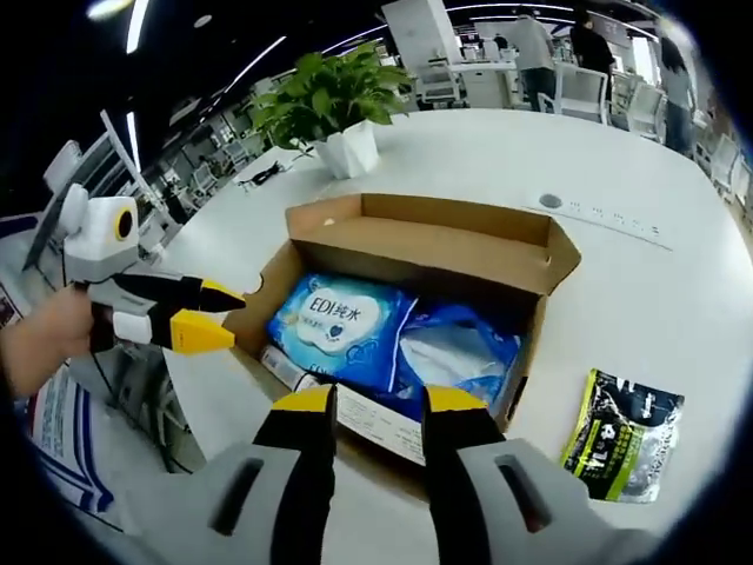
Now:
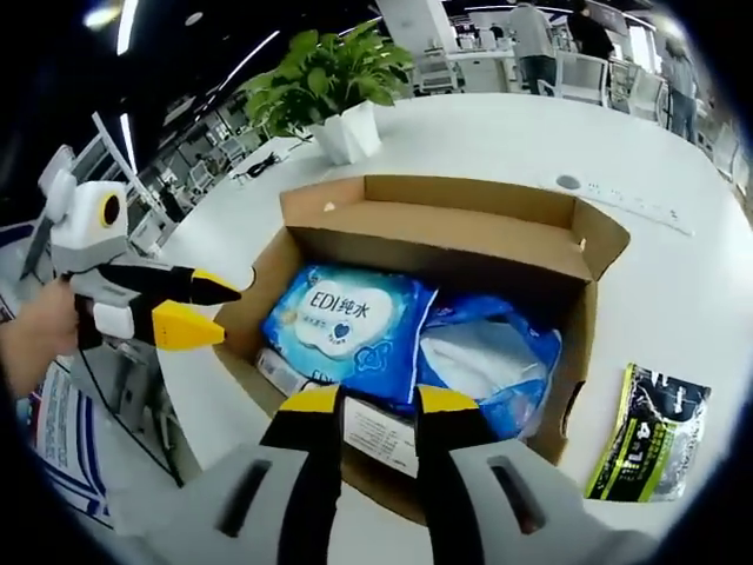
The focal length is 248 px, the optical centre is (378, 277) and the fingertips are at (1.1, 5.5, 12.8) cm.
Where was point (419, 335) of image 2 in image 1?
[399, 336]
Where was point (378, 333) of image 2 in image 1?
[366, 334]
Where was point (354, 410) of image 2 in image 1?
[345, 394]
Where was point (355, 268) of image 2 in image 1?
[349, 278]
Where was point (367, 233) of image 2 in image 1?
[360, 250]
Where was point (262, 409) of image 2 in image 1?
[266, 395]
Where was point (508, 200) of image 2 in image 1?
[489, 220]
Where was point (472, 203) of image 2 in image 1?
[456, 221]
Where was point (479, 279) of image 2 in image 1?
[452, 291]
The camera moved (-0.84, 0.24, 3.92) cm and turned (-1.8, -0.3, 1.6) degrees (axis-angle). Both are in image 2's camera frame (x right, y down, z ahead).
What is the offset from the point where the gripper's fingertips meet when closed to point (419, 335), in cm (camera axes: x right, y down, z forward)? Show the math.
In image 1: (399, 336)
Lens distortion: small
With the camera's turn undone = (399, 336) rotated by (1.8, 0.3, -1.6) degrees = (402, 327)
Shift in x = 402 - 419 = -17 px
Pixels from centre = 402 - 378 = 24 px
Depth = (focal length * move right - pixels from centre * move ahead) / shift = (248 * (-0.84) - 24 * 3.92) / (-17) = (-208.32 - 94.08) / (-17) = -302.4 / (-17) = 17.8 cm
Right of the camera ≈ 3.1 cm
Down from the camera ≈ 4.3 cm
Offset = (right, down, depth) - fingertips = (3.1, 4.3, 17.8) - (1.1, 5.5, 12.8) = (2.0, -1.2, 5.0) cm
Would closing now pinch that exact spot? no
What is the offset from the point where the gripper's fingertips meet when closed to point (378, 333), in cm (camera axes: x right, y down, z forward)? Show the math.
In image 1: (366, 334)
Lens distortion: small
With the camera's turn undone = (366, 334) rotated by (1.8, 0.3, -1.6) degrees = (369, 326)
Shift in x = 369 - 378 = -9 px, too small to triangulate
Depth ≈ 19.6 cm
Right of the camera = (x - centre x) * depth / focal length = (378 - 378) * 19.6 / 248 = 0.0 cm
Down from the camera = (y - centre y) * depth / focal length = (333 - 277) * 19.6 / 248 = 4.4 cm
Offset = (right, down, depth) - fingertips = (0.0, 4.4, 19.6) - (1.1, 5.5, 12.8) = (-1.1, -1.1, 6.8) cm
Would closing now pinch that exact spot? no
